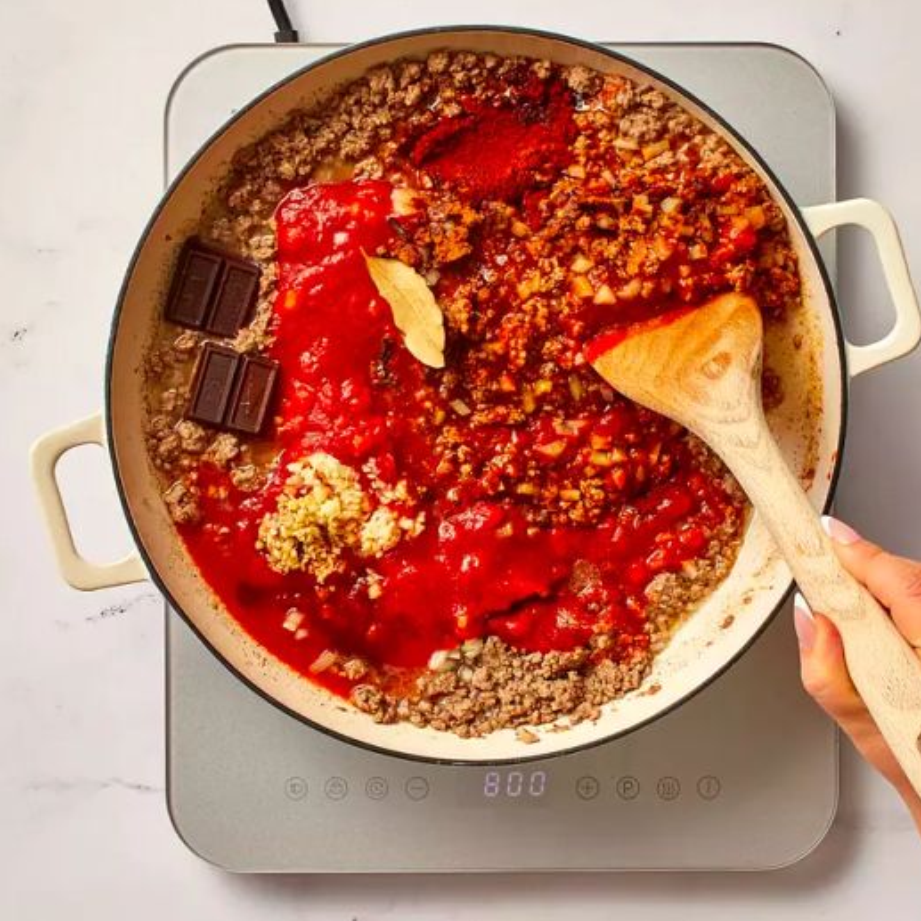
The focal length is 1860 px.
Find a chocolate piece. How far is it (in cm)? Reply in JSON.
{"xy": [195, 285], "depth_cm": 77.7}
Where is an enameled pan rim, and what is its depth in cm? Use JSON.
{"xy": [740, 148], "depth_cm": 75.8}
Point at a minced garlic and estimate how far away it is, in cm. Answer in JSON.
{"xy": [325, 521], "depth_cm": 77.0}
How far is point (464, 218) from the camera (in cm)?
77.2
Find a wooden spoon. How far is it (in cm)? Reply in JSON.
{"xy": [738, 433], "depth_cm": 73.7}
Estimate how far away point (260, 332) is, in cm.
77.6
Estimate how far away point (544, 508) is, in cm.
78.3
